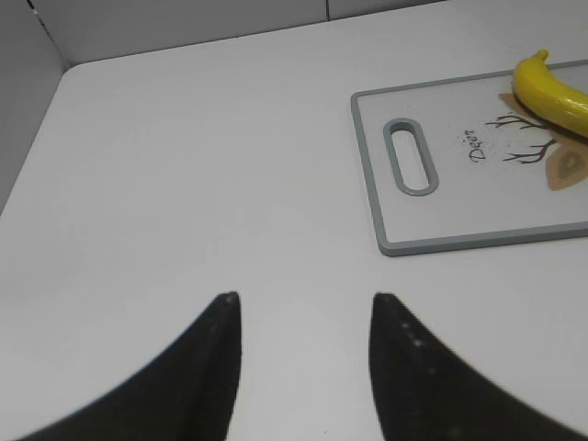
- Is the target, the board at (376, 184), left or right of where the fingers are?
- right
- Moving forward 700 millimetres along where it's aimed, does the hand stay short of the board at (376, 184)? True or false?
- false
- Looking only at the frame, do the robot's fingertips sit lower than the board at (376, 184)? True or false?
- true
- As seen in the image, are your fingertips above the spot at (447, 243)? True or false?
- false
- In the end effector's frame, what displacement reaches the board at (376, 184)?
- right by 73 millimetres, down by 60 millimetres, forward by 317 millimetres
